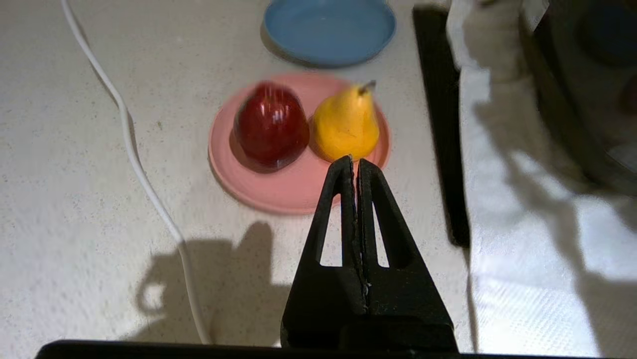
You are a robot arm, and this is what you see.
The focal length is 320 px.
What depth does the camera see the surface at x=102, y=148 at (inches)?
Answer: 14.5 inches
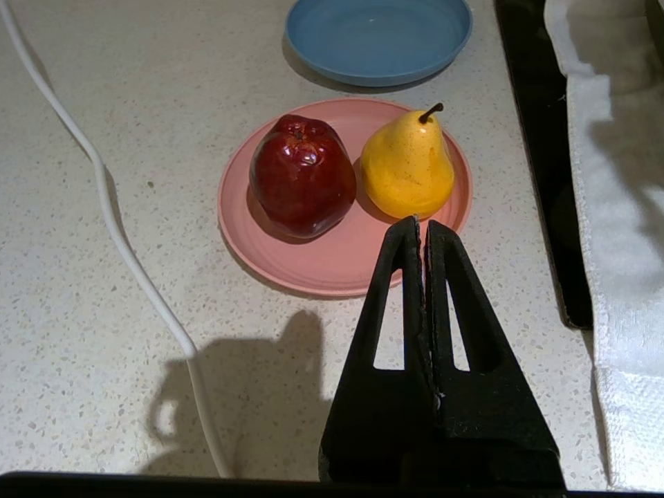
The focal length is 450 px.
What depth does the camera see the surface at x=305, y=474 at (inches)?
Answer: 10.7 inches
